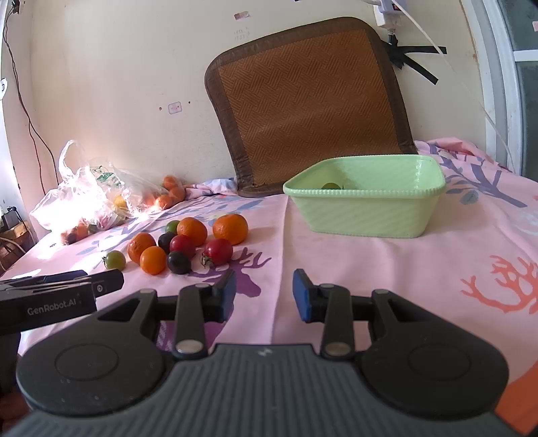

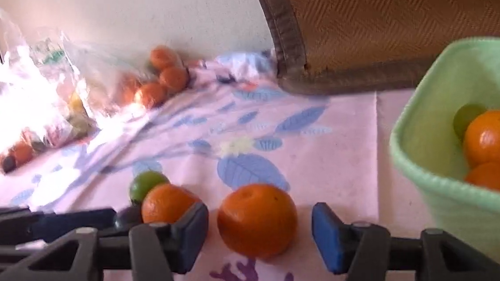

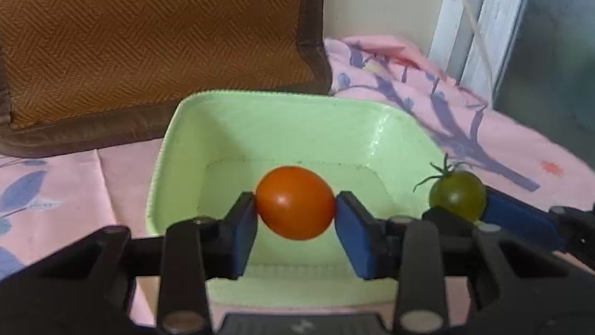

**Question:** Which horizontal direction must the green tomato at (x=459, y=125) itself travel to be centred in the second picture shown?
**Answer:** left

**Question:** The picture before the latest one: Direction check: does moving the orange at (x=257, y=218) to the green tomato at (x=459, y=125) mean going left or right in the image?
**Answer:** right

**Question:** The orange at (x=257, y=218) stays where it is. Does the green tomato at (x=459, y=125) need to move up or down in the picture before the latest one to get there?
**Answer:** down

